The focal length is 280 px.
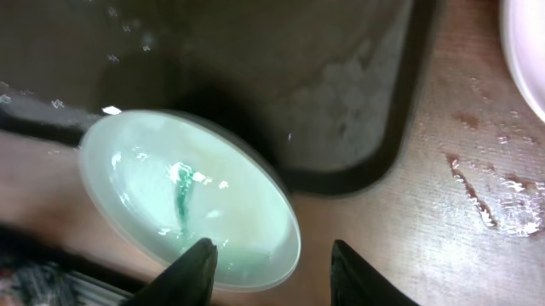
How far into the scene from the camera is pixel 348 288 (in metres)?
0.073

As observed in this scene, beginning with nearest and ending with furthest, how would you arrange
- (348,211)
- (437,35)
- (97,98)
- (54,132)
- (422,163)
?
(437,35), (422,163), (348,211), (97,98), (54,132)

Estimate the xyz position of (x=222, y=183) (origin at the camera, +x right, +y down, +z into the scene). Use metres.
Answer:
(-0.037, 0.024, 0.213)

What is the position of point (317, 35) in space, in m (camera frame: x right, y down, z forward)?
(0.028, -0.070, 0.166)

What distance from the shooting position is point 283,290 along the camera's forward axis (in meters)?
0.261

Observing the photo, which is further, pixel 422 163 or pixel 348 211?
pixel 348 211

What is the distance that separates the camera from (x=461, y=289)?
7.91 inches

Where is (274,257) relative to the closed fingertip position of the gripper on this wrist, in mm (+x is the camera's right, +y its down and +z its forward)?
(4, 51, 129)

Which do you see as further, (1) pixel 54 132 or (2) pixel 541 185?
(1) pixel 54 132

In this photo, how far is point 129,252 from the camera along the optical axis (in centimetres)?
31.7

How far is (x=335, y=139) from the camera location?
18.7 cm

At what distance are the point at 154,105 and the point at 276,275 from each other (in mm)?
170

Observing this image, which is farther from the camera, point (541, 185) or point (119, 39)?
point (119, 39)

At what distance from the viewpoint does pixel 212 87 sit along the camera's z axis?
7.90 inches

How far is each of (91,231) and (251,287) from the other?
21.5cm

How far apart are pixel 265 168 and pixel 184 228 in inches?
4.20

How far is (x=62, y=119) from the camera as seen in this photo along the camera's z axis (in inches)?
10.36

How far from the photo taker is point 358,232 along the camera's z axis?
21.0 centimetres

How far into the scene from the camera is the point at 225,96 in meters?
0.200

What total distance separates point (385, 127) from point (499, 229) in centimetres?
10.0

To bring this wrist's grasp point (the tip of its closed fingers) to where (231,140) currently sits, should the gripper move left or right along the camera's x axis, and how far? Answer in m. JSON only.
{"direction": "left", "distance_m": 0.026}

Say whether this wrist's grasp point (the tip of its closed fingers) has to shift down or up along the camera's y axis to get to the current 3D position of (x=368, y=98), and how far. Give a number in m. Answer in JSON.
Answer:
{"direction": "up", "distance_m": 0.068}

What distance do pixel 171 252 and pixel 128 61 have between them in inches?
6.76

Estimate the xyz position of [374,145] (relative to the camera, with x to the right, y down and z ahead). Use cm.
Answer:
(6.8, -0.4, 18.0)

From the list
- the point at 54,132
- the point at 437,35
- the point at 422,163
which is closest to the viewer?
the point at 437,35

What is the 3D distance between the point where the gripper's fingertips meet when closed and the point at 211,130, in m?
0.112

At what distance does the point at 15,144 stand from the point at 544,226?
472 mm
